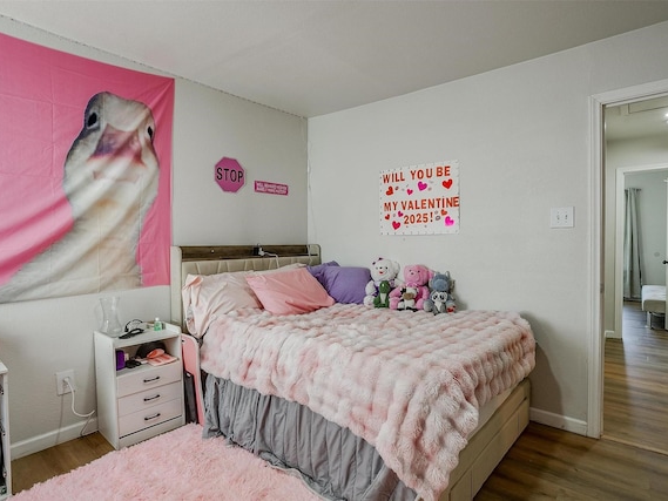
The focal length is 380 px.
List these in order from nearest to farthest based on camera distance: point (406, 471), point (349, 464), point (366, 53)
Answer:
point (406, 471), point (349, 464), point (366, 53)

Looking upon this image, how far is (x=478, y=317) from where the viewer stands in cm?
241

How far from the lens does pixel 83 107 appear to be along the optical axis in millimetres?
2333

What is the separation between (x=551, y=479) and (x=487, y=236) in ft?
4.89

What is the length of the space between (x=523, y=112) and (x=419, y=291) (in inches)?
56.0

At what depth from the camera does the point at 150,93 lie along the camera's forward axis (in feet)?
8.59

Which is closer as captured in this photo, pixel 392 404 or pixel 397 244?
pixel 392 404

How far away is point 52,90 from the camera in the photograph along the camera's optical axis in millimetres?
2214

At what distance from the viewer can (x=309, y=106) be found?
133 inches

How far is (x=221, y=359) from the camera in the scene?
224 cm

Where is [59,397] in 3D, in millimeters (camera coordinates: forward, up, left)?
(2281, -871, 1628)

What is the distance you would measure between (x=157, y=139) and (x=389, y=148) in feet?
5.81

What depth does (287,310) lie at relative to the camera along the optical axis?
2.56 metres

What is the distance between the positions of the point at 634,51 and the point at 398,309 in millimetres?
2115

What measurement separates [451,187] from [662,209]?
21.4 ft

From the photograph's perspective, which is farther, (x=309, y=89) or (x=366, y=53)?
(x=309, y=89)

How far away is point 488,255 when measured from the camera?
269 centimetres

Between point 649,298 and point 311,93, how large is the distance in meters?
5.24

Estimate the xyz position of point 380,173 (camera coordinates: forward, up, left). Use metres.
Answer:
(3.23, 0.66, -0.40)

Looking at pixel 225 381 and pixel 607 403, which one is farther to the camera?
pixel 607 403

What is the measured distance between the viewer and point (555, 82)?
2.40 m

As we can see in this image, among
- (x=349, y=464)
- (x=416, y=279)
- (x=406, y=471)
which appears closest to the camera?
(x=406, y=471)

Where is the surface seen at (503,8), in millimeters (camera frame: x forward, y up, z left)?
(1928, 1244, -871)
